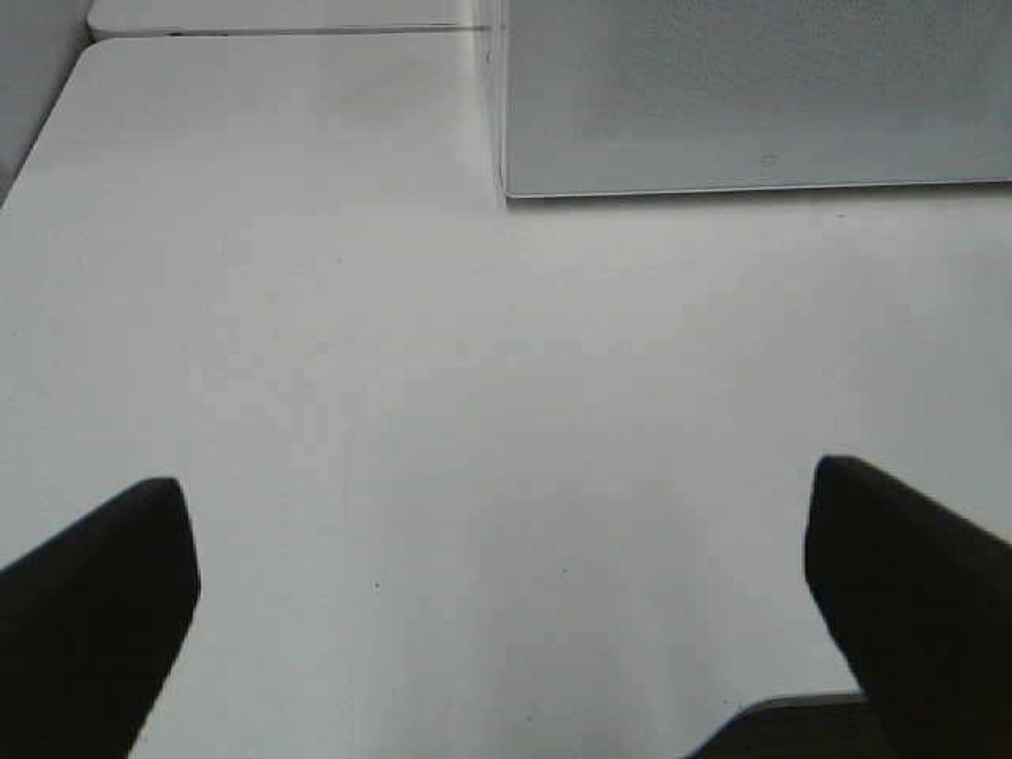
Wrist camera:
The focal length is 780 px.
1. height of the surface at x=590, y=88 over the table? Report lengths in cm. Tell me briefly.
It's 9.4 centimeters up.
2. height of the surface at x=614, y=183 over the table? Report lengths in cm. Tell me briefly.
Its height is 2.1 centimeters.
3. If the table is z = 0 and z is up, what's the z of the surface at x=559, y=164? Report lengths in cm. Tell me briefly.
Its height is 3.9 centimeters.
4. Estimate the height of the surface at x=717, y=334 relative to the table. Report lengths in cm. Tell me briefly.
It's 0.0 centimeters up.
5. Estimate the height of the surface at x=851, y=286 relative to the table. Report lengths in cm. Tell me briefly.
It's 0.0 centimeters up.
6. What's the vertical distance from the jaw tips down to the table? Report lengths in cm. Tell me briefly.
The drop is 25.3 centimeters.
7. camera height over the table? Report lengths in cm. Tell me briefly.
It's 36.7 centimeters up.
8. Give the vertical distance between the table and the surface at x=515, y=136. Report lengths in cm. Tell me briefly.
Its height is 6.4 centimeters.
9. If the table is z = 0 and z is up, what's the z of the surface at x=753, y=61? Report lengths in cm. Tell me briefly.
Its height is 10.7 centimeters.
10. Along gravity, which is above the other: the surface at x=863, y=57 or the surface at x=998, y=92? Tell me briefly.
The surface at x=863, y=57 is higher.
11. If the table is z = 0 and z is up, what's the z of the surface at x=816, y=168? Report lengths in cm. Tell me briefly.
It's 2.6 centimeters up.
